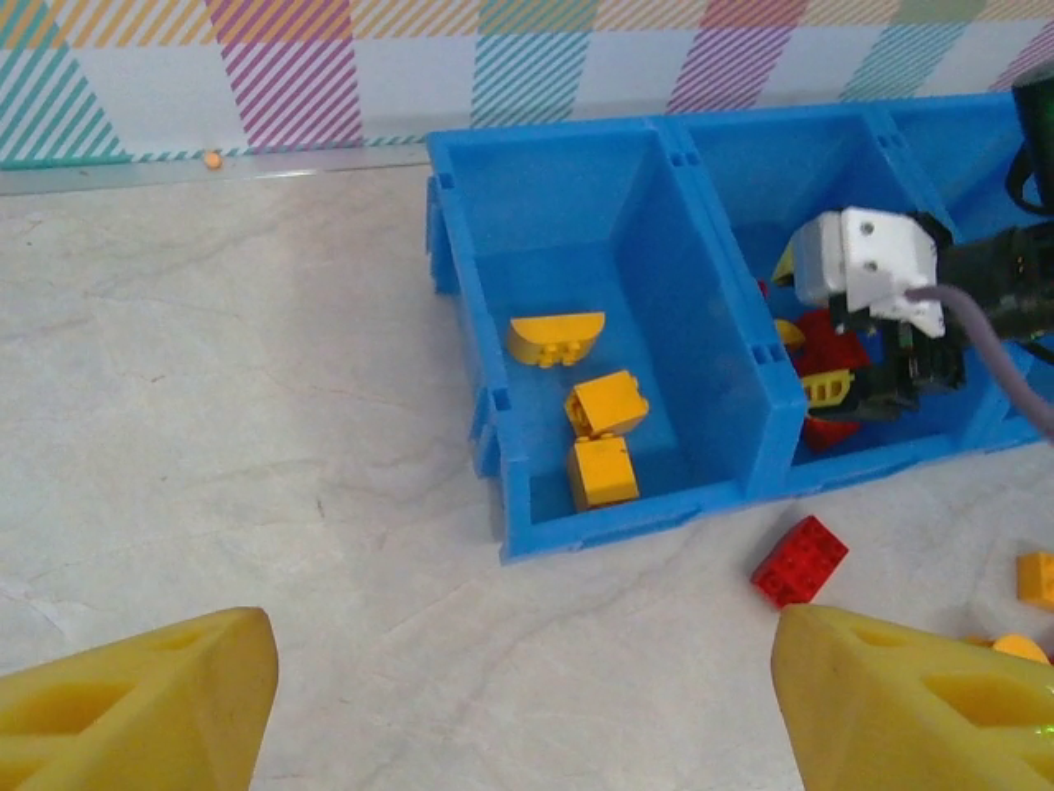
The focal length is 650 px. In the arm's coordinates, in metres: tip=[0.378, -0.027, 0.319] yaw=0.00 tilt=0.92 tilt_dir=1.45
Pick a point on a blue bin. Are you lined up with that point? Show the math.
Blue bin: at (646, 221)
Spot straight below the gripper: (440, 699)
Gap right in the picture ~ 0.122 m
Gap up in the picture ~ 0.290 m
Picture right, in the arm's axes = (cos(yaw), sin(yaw)) = (cos(0.00), sin(0.00)) = (1.000, 0.000)
Picture up, in the arm's axes = (-sin(yaw), cos(yaw)) = (0.000, 1.000)
Move = gap right * picture right + gap up * picture up = 0.122 * (1.000, 0.000) + 0.290 * (0.000, 1.000) = (0.122, 0.290) m
Target = tip + move = (0.378, -0.027) + (0.122, 0.290) = (0.500, 0.263) m
Distance to move = sqrt(0.122**2 + 0.290**2) = 0.315 m
Lined up (within 0.02 m)? 0.315 >= 0.02, so no
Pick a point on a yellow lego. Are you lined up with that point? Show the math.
Yellow lego: at (605, 404)
Spot straight below the gripper: (440, 699)
Gap right in the picture ~ 0.093 m
Gap up in the picture ~ 0.167 m
Picture right, in the arm's axes = (cos(yaw), sin(yaw)) = (cos(0.00), sin(0.00)) = (1.000, 0.000)
Picture up, in the arm's axes = (-sin(yaw), cos(yaw)) = (0.000, 1.000)
Move = gap right * picture right + gap up * picture up = 0.093 * (1.000, 0.000) + 0.167 * (0.000, 1.000) = (0.093, 0.167) m
Target = tip + move = (0.378, -0.027) + (0.093, 0.167) = (0.471, 0.140) m
Distance to move = sqrt(0.093**2 + 0.167**2) = 0.191 m
Lined up (within 0.02 m)? 0.191 >= 0.02, so no
